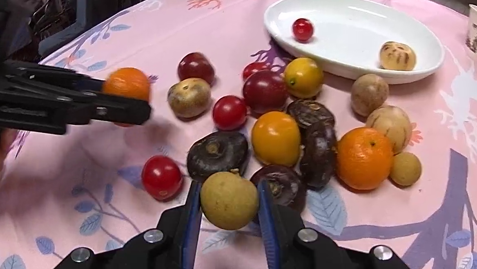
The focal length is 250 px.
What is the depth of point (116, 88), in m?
0.17
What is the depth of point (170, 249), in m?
0.07
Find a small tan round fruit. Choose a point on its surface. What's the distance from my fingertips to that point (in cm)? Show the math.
Where the fingertips would meet: pixel (233, 193), depth ~ 12.9 cm
Small tan round fruit: pixel (229, 200), depth ~ 10.5 cm
Forward = object depth - fingertip depth = 10.5 - 12.9 = -2.4 cm
Right of the fingertips ~ -0.2 cm
Down from the fingertips ~ -0.4 cm
Distance = sqrt(forward**2 + right**2 + down**2) = sqrt((-2.4)**2 + (-0.2)**2 + (-0.4)**2) = 2.4 cm
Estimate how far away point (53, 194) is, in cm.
18.3
